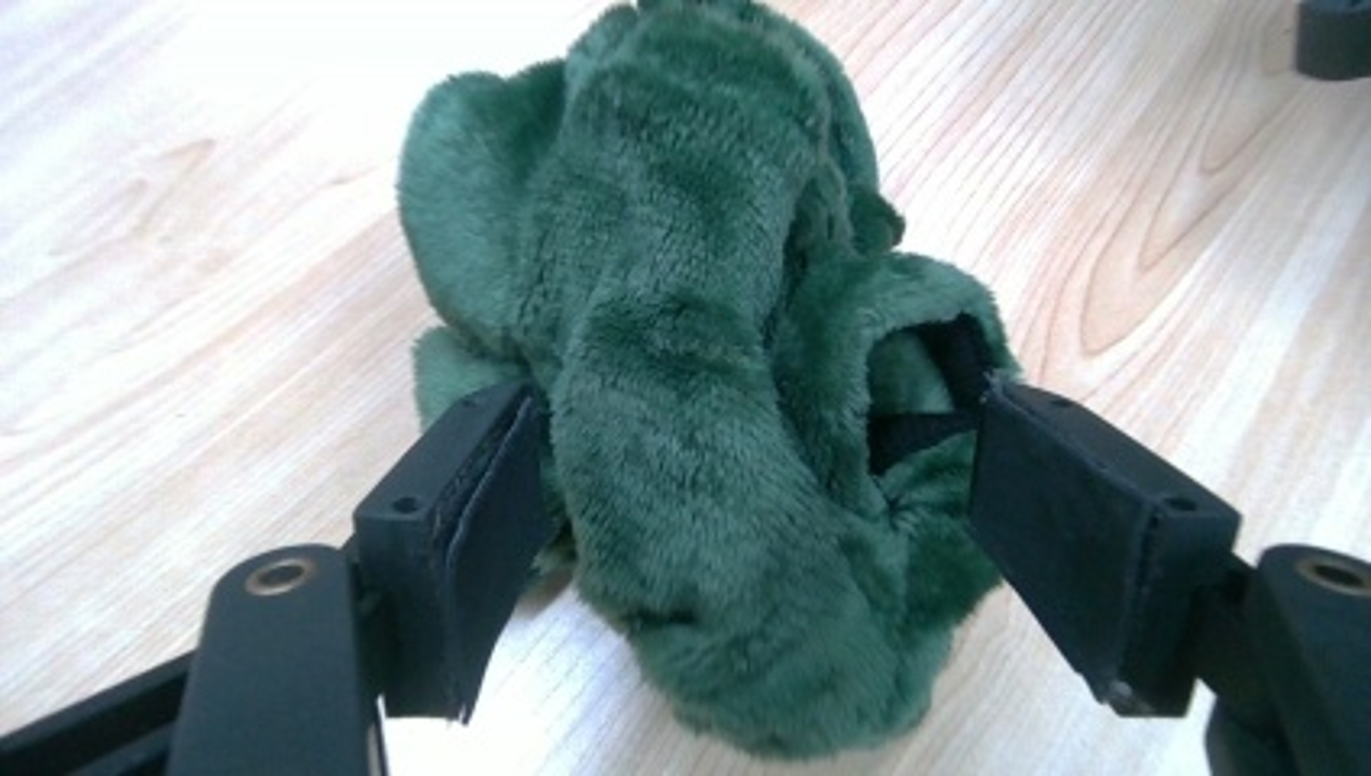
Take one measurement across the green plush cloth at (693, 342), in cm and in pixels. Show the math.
Physical size ~ 13.9 cm
Endpoints: (518, 75), (930, 701)
Size in the image = sqrt((930 - 518)**2 + (701 - 75)**2) = 749 px
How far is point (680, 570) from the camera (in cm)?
10.2
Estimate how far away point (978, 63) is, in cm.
25.6
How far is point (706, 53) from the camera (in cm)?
11.0
